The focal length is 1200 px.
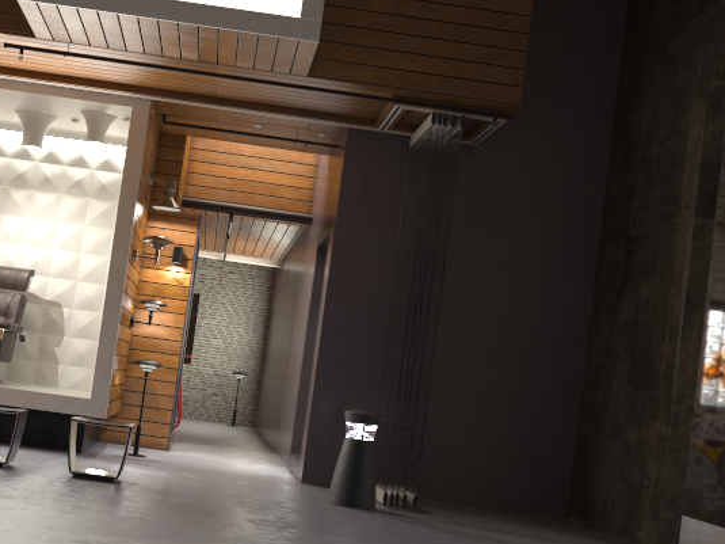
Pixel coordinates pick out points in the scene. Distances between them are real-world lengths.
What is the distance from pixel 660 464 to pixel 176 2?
4530mm

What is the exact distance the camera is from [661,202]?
9.16 metres

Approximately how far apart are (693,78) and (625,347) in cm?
208

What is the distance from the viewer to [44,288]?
1135cm

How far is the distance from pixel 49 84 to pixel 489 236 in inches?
154

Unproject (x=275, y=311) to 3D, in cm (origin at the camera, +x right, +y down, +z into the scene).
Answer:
(-129, 59, 1785)

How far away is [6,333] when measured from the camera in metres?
10.4

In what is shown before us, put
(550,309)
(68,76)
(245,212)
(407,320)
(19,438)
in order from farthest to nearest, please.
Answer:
(245,212) → (550,309) → (68,76) → (407,320) → (19,438)

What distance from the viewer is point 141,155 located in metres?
9.90

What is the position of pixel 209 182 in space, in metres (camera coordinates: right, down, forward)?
(-1.68, -0.98, 13.09)

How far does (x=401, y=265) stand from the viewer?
9675mm

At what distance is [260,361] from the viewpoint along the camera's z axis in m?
19.4

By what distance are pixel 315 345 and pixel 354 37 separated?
2870 mm

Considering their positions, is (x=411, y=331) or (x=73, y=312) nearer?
(x=411, y=331)

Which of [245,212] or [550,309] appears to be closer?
[550,309]

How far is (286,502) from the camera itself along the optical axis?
27.2 feet

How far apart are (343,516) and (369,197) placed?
10.6 feet

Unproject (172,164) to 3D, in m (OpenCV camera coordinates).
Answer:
(-1.86, -1.05, 11.66)

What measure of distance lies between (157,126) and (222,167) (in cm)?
187

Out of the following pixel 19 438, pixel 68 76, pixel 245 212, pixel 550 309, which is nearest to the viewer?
pixel 19 438

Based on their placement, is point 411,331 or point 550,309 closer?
point 411,331

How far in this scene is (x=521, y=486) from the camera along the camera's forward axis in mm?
10250

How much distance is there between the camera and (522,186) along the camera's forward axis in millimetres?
10449
